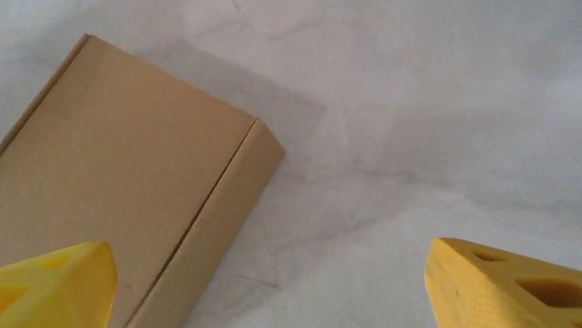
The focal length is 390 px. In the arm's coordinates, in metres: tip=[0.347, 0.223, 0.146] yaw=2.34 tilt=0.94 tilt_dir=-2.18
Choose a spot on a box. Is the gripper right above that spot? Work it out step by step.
Box: pixel (112, 193)
Spot straight below the gripper: (332, 283)
Gap right in the picture ≈ -0.110 m
Gap up in the picture ≈ 0.046 m
Picture right, in the arm's axes = (cos(yaw), sin(yaw)) = (cos(2.34), sin(2.34)) = (-0.696, 0.718)
Picture up, in the arm's axes = (-sin(yaw), cos(yaw)) = (-0.718, -0.696)
Move = gap right × picture right + gap up × picture up = -0.110 × (-0.696, 0.718) + 0.046 × (-0.718, -0.696) = (0.044, -0.111) m
Goal = tip + move = (0.347, 0.223) + (0.044, -0.111) = (0.391, 0.112) m
Distance to move = √(0.044² + (-0.111)²) = 0.119 m
Lined up (within 0.02 m)? 0.119 ≥ 0.02, so no
